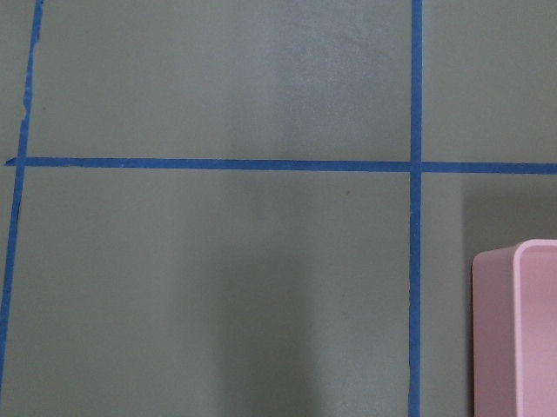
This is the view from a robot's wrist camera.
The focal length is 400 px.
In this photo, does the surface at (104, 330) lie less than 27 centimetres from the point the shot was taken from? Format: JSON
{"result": false}

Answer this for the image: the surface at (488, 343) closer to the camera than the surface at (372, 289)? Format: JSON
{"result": true}

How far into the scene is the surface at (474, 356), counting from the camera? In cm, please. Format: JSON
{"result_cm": 35.3}

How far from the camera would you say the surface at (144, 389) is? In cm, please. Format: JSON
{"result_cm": 38.3}

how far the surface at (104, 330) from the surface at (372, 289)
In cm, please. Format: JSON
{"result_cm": 26.3}

